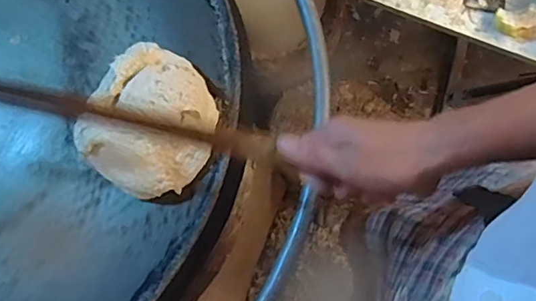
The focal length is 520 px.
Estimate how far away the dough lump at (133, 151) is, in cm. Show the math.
Opposite edges: (189, 61), (113, 186)
Physical span ≈ 13.8 cm
Span in the image = √((189 − 113)² + (186 − 61)²) = 146 px
Depth = focal length × physical span / span in the image = 520 × 13.8 / 146 = 49.2 cm
